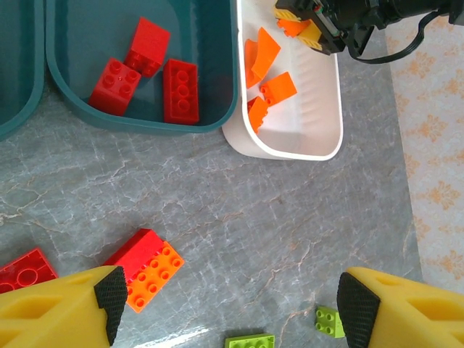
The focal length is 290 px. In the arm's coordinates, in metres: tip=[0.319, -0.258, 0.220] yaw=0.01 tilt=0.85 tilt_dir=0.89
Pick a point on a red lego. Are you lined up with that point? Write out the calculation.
Red lego: pixel (179, 74)
Where the gripper would land if lowered vertically: (104, 244)
Error right in the image ≈ 0.060 m
Error up in the image ≈ 0.174 m
Image right, in the arm's axes = (cos(yaw), sin(yaw)) = (cos(0.01), sin(0.01)) = (1.000, 0.010)
Image up, in the arm's axes = (-sin(yaw), cos(yaw)) = (-0.010, 1.000)
Move = error right × image right + error up × image up = 0.060 × (1.000, 0.010) + 0.174 × (-0.010, 1.000) = (0.058, 0.175) m
New position = tip + move = (0.319, -0.258) + (0.058, 0.175) = (0.377, -0.083) m
Distance to move = √(0.058² + 0.175²) = 0.184 m
Lined up (within 0.02 m)? 0.184 ≥ 0.02, so no
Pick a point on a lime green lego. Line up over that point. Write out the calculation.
Lime green lego: pixel (328, 317)
Where the gripper would land if lowered vertically: (104, 244)
Error right in the image ≈ 0.279 m
Error up in the image ≈ -0.108 m
Image right, in the arm's axes = (cos(yaw), sin(yaw)) = (cos(0.01), sin(0.01)) = (1.000, 0.010)
Image up, in the arm's axes = (-sin(yaw), cos(yaw)) = (-0.010, 1.000)
Move = error right × image right + error up × image up = 0.279 × (1.000, 0.010) + (-0.108) × (-0.010, 1.000) = (0.280, -0.105) m
New position = tip + move = (0.319, -0.258) + (0.280, -0.105) = (0.599, -0.363) m
Distance to move = √(0.280² + (-0.105)²) = 0.299 m
Already lined up (within 0.02 m)? 0.299 ≥ 0.02, so no
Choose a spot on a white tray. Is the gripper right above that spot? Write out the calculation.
White tray: pixel (301, 128)
Where the gripper would land if lowered vertically: (104, 244)
Error right in the image ≈ 0.258 m
Error up in the image ≈ 0.152 m
Image right, in the arm's axes = (cos(yaw), sin(yaw)) = (cos(0.01), sin(0.01)) = (1.000, 0.010)
Image up, in the arm's axes = (-sin(yaw), cos(yaw)) = (-0.010, 1.000)
Move = error right × image right + error up × image up = 0.258 × (1.000, 0.010) + 0.152 × (-0.010, 1.000) = (0.256, 0.155) m
New position = tip + move = (0.319, -0.258) + (0.256, 0.155) = (0.575, -0.103) m
Distance to move = √(0.256² + 0.155²) = 0.299 m
Lined up (within 0.02 m)? 0.299 ≥ 0.02, so no
